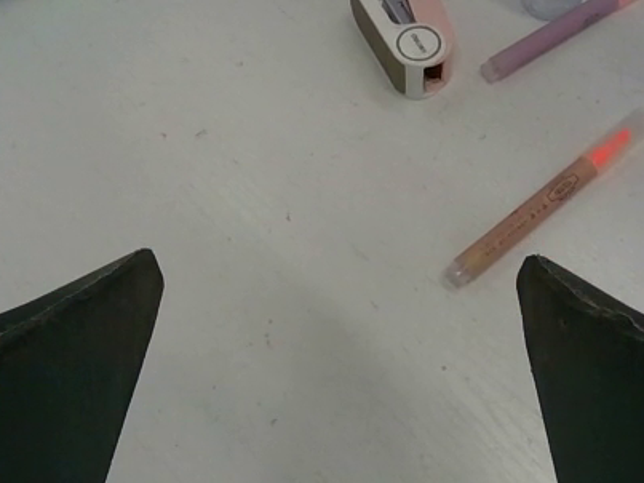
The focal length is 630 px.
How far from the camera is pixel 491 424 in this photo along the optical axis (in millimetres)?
244

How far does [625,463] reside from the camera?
0.301 feet

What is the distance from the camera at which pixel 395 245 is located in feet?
0.911

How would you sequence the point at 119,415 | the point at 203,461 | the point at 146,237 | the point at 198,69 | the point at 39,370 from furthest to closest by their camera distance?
the point at 198,69 > the point at 146,237 > the point at 203,461 > the point at 119,415 > the point at 39,370

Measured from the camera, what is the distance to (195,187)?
30.4 cm

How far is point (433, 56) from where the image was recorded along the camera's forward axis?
0.281 m

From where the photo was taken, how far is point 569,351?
0.115 metres

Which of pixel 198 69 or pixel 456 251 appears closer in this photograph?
pixel 456 251

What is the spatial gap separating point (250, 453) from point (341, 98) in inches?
6.67

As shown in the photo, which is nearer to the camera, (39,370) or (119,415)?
(39,370)

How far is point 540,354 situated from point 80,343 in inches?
3.63

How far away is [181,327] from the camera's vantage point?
278 millimetres

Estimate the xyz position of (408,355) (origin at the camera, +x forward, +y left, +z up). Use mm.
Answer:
(259, -36, -47)

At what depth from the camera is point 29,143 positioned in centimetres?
32.8

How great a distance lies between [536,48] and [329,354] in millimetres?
177

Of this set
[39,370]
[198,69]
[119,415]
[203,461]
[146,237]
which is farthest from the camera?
[198,69]

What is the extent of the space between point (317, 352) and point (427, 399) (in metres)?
0.049

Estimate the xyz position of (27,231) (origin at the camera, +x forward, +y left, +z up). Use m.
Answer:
(0.308, 0.140, 0.005)

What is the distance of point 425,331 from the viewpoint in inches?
10.29

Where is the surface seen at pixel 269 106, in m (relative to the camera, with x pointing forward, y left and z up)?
(0.315, 0.026, 0.068)

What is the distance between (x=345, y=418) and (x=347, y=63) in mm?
175

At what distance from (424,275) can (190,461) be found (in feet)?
0.396

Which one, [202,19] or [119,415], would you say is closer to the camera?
[119,415]
